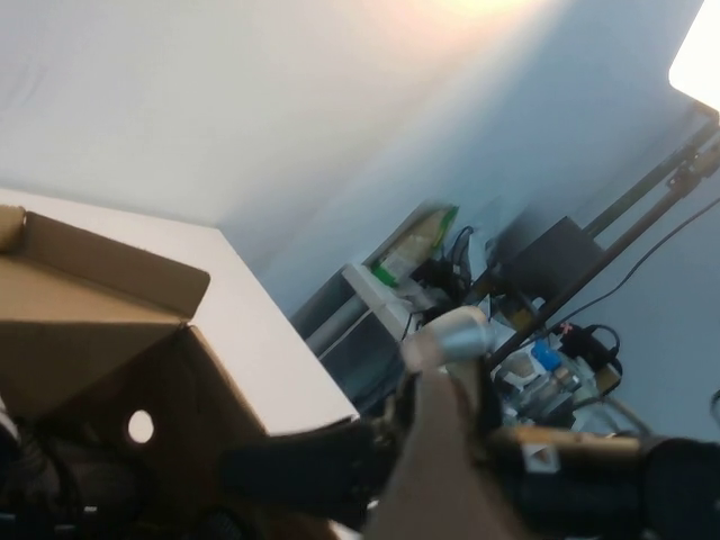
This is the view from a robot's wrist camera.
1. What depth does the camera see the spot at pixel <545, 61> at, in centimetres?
It's roughly 129cm from the lens.
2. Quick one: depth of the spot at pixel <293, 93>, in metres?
Approximately 0.90m.
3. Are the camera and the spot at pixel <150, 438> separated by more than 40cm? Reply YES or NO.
YES.
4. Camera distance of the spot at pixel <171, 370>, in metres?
0.53m.
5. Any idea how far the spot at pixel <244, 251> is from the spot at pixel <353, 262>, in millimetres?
About 375mm, straight-line.
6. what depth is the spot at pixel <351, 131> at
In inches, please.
Roughly 42in from the viewpoint.
